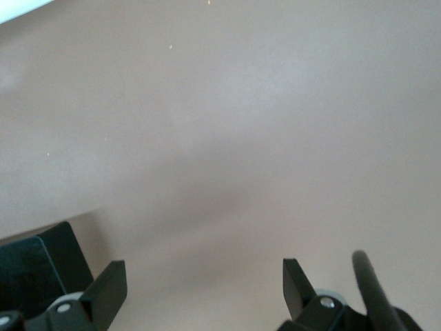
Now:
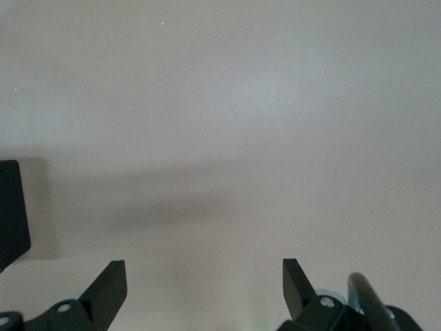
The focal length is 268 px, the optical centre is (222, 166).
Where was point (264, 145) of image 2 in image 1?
[307, 141]
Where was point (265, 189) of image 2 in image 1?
[320, 186]
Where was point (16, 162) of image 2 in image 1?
[68, 223]
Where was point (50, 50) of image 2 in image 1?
[69, 106]
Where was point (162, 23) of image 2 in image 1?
[170, 47]
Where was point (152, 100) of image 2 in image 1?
[181, 127]
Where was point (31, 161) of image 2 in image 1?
[80, 218]
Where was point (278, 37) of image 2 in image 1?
[294, 25]
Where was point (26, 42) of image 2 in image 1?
[45, 105]
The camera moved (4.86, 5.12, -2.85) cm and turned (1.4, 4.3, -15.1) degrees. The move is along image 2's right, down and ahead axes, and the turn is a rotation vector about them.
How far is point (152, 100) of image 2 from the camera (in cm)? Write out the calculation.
In image 1: (181, 127)
Lens distortion: small
Without the rotation = (181, 127) rotated by (-1.4, -4.3, 15.1) degrees = (171, 121)
Parallax in y = 121 - 100 = 21 px
Pixels from centre = 121 - 166 = -45 px
Depth = (focal length × move down - pixels from centre × move ahead) / parallax = (268 × 5.12 - (-45) × (-2.85)) / 21 = (1372.16 - 128.25) / 21 = 1243.91 / 21 = 59.2 cm
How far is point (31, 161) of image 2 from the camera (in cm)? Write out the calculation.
In image 1: (80, 218)
Lens distortion: small
Without the rotation = (80, 218) rotated by (-1.4, -4.3, 15.1) degrees = (43, 184)
Parallax in y = 184 - 161 = 23 px
Pixels from centre = 184 - 166 = 18 px
Depth = (focal length × move down - pixels from centre × move ahead) / parallax = (268 × 5.12 - 18 × (-2.85)) / 23 = (1372.16 - (-51.3)) / 23 = 1423.46 / 23 = 61.9 cm
